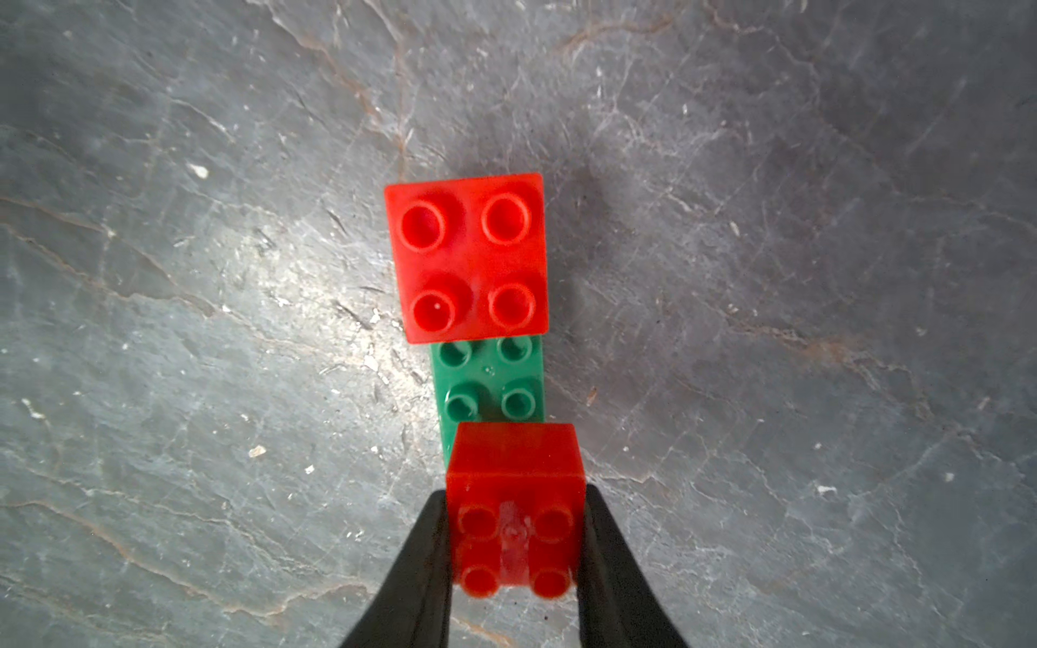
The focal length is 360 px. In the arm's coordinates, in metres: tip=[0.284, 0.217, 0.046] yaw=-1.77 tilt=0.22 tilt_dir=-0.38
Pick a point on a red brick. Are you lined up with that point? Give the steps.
Red brick: pixel (512, 458)
Spot straight below the gripper: (512, 522)
Error right in the picture ≈ 0.000 m
Error up in the picture ≈ 0.020 m
Picture right, in the arm's axes = (cos(yaw), sin(yaw)) = (cos(-1.77), sin(-1.77)) = (-0.198, -0.980)
Picture up, in the arm's axes = (-sin(yaw), cos(yaw)) = (0.980, -0.198)
Move = error right * picture right + error up * picture up = 0.000 * (-0.198, -0.980) + 0.020 * (0.980, -0.198) = (0.020, -0.004) m
Goal = tip + move = (0.284, 0.217) + (0.020, -0.004) = (0.304, 0.213) m
Length of the move = sqrt(0.020^2 + (-0.004)^2) = 0.02040 m
Lined up (within 0.02 m)? 0.02040 >= 0.02, so no
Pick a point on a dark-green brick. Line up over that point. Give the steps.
Dark-green brick: pixel (488, 382)
Spot straight below the gripper: (512, 522)
Error right in the picture ≈ -0.006 m
Error up in the picture ≈ 0.031 m
Picture right, in the arm's axes = (cos(yaw), sin(yaw)) = (cos(-1.77), sin(-1.77)) = (-0.198, -0.980)
Picture up, in the arm's axes = (-sin(yaw), cos(yaw)) = (0.980, -0.198)
Move = error right * picture right + error up * picture up = -0.006 * (-0.198, -0.980) + 0.031 * (0.980, -0.198) = (0.032, 0.000) m
Goal = tip + move = (0.284, 0.217) + (0.032, 0.000) = (0.316, 0.217) m
Length of the move = sqrt(0.032^2 + 0.000^2) = 0.032 m
Lined up before the move (within 0.02 m)? 0.032 >= 0.02, so no
